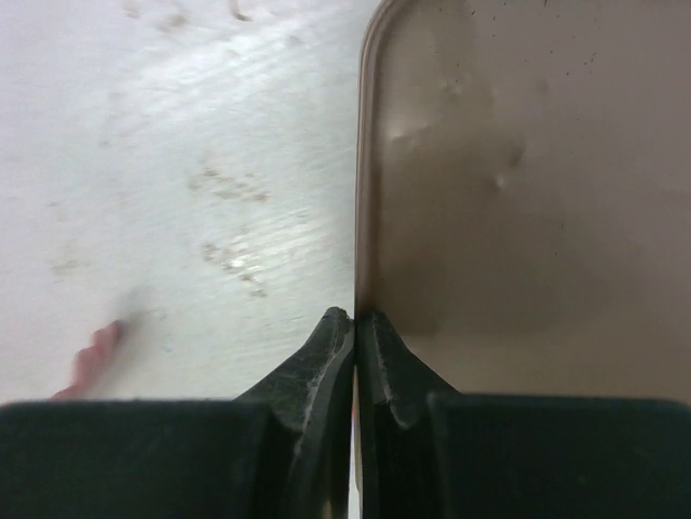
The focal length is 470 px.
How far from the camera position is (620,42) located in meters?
0.129

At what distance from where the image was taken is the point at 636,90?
133mm

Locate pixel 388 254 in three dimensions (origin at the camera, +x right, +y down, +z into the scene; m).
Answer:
(0.015, -0.002, 0.163)

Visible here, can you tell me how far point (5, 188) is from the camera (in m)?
0.177

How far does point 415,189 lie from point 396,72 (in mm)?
36

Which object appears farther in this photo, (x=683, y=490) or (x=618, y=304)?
(x=618, y=304)

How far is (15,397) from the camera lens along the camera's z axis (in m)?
0.221

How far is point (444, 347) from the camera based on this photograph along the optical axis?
0.169 metres

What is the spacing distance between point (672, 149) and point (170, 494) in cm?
16.3

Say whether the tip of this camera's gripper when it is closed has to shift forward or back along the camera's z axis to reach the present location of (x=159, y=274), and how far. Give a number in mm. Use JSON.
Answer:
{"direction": "forward", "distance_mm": 35}

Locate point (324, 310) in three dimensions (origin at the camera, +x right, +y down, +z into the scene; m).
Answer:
(-0.008, 0.020, 0.183)

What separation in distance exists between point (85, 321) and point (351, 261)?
4.56 inches

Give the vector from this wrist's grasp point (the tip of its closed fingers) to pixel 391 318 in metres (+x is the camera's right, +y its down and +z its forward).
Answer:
(0.013, 0.003, 0.018)

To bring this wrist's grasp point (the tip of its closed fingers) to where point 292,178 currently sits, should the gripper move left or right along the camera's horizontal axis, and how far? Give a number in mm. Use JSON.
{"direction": "left", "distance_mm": 21}

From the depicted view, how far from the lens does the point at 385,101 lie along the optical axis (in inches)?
5.63

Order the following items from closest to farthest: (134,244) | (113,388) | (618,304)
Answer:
(618,304) → (134,244) → (113,388)

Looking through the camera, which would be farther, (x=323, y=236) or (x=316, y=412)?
(x=323, y=236)

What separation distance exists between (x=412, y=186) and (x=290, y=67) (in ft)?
0.176

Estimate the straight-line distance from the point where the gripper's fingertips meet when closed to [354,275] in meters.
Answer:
0.025

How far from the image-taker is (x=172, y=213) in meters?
0.173

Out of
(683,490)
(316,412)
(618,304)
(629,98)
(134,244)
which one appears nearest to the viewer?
(683,490)

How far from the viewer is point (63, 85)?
159 mm

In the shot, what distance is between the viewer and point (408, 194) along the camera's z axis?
0.503 feet

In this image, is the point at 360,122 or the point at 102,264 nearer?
the point at 360,122

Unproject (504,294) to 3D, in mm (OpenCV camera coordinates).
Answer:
(55, 12, 160)

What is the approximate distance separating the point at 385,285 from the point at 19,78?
0.142 metres

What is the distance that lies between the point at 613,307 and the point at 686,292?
25 mm
